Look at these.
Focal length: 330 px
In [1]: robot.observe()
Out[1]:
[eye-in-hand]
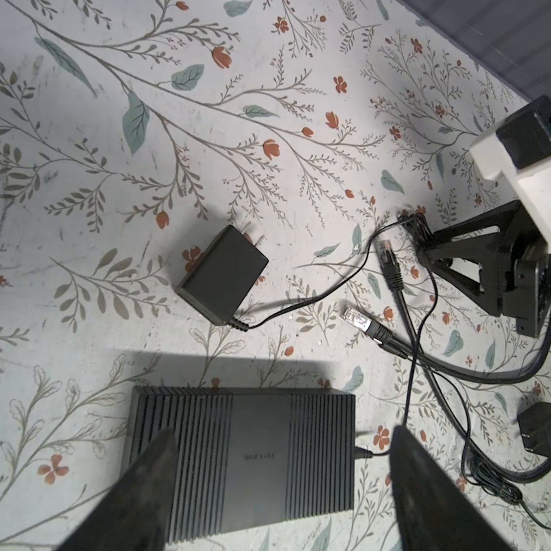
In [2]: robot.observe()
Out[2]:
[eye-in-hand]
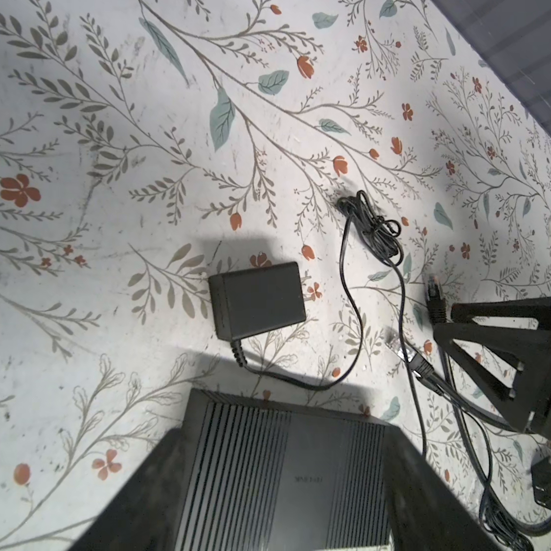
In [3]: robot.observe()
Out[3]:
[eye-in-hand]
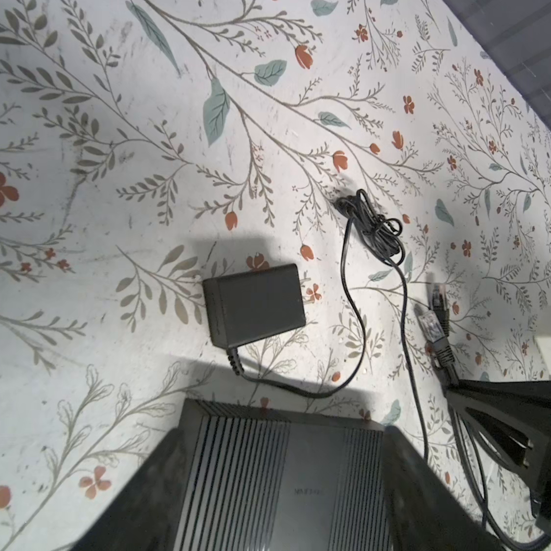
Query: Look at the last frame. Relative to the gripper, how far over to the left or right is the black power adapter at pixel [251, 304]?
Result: Something like 0.6 inches to the left.
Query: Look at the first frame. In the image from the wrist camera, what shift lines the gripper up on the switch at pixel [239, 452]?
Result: Roughly 0.9 inches to the left and 3.4 inches down.
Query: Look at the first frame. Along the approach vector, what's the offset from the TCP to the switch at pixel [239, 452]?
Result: 2.3 inches from the fingertips.
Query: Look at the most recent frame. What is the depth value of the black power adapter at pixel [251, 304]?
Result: It's about 6.8 inches away.
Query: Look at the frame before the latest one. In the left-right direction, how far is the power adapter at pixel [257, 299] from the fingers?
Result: 0.5 inches to the left.
